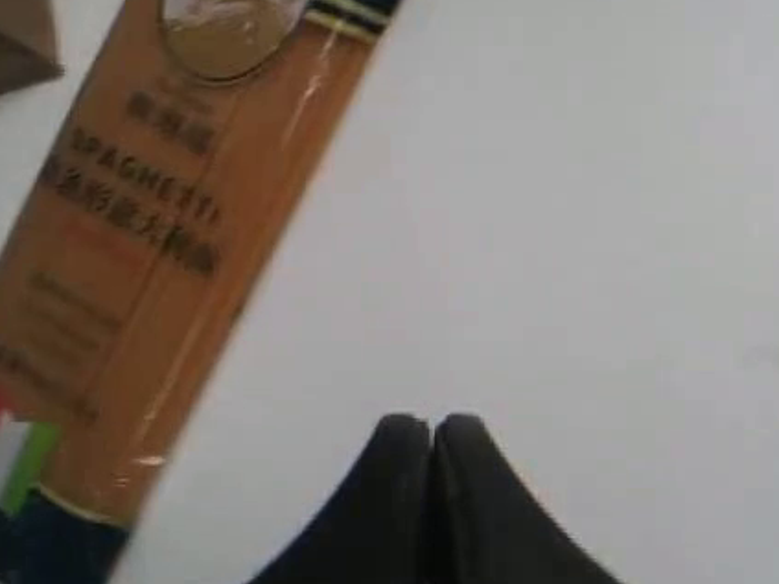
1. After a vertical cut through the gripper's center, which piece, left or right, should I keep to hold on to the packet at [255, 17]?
left
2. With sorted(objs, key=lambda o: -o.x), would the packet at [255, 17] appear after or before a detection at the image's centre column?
after
